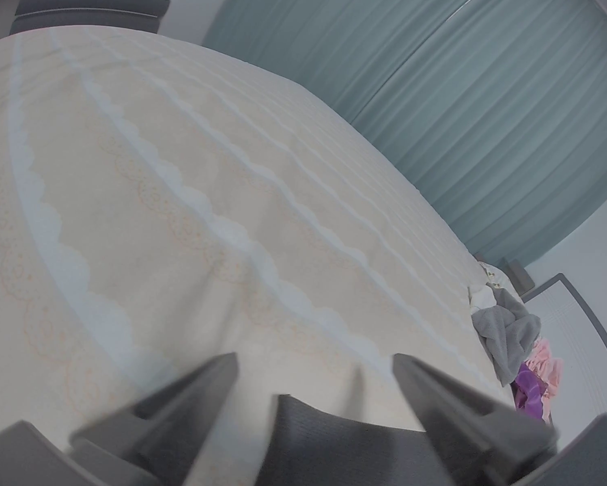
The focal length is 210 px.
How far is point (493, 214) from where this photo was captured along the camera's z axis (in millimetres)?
1124

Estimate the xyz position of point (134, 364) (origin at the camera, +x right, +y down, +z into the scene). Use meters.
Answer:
(-0.060, 0.041, 0.055)

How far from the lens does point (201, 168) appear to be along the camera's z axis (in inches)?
5.46

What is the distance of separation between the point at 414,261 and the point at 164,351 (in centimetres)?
29.5

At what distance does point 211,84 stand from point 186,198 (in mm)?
264

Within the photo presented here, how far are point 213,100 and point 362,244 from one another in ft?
0.82

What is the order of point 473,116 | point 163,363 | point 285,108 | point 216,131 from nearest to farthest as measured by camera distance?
point 163,363, point 216,131, point 285,108, point 473,116

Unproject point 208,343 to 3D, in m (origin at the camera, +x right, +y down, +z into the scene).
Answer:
(-0.039, 0.040, 0.076)

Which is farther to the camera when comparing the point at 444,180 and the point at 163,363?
the point at 444,180

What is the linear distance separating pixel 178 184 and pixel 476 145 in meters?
1.57

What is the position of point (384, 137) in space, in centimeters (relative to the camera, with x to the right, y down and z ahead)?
(52.6, -70.6, 125.2)

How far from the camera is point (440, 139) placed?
1103mm

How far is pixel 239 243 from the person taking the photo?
118 millimetres

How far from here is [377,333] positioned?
136 millimetres

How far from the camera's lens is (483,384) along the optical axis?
188 mm

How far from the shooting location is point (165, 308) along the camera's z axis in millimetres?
74

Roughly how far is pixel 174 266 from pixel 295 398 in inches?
3.20

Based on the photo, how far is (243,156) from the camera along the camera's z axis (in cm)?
18.0

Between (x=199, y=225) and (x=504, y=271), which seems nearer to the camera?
(x=199, y=225)

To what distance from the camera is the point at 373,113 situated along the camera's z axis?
1.21m

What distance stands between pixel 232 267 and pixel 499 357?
0.42 metres

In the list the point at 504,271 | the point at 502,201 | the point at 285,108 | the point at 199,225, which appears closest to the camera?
the point at 199,225

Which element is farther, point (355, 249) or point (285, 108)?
point (285, 108)
